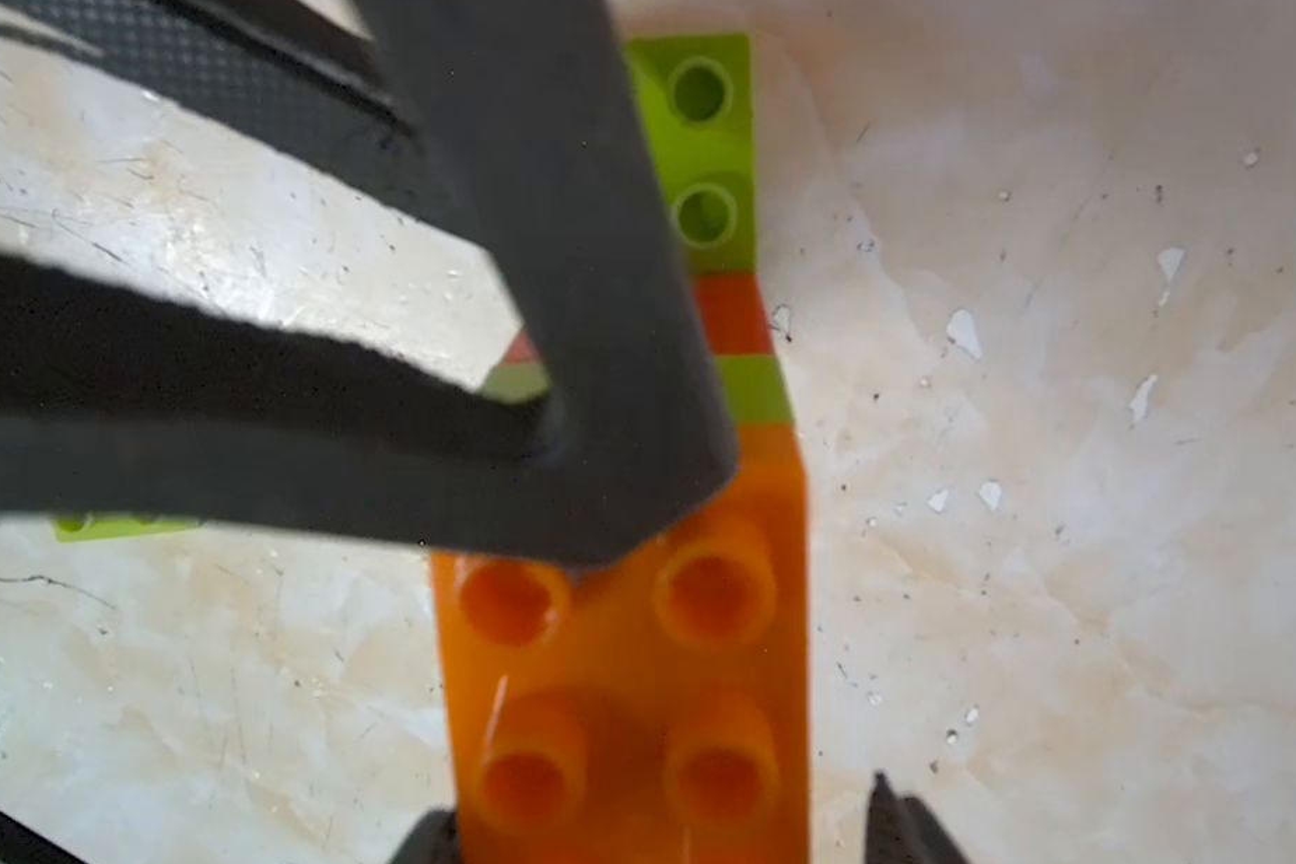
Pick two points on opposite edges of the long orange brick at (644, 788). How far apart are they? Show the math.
Actual span: about 3.0 cm
Edges: (458, 792), (807, 785)
Span in pixels = sqrt((807 - 458)^2 + (792 - 785)^2) = 349 px
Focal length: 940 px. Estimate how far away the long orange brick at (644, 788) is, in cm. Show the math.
Distance = focal length * actual span / span in pixels = 940 * 3.0 / 349 = 8.1 cm
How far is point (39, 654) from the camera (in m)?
0.228
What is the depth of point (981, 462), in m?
0.207
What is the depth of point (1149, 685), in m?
0.218
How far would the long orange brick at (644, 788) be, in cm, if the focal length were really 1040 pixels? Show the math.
Distance = focal length * actual span / span in pixels = 1040 * 3.0 / 349 = 8.9 cm
